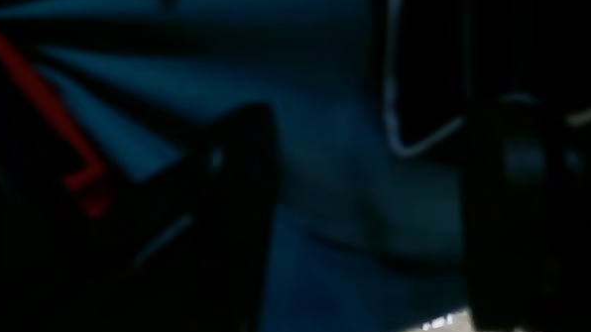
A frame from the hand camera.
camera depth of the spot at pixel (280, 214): 139 millimeters
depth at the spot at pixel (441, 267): 149 millimeters
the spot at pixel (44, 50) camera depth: 122 millimeters
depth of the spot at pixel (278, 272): 136 millimeters
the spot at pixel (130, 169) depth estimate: 128 millimeters
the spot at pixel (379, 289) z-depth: 142 millimeters
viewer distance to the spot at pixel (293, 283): 135 millimeters
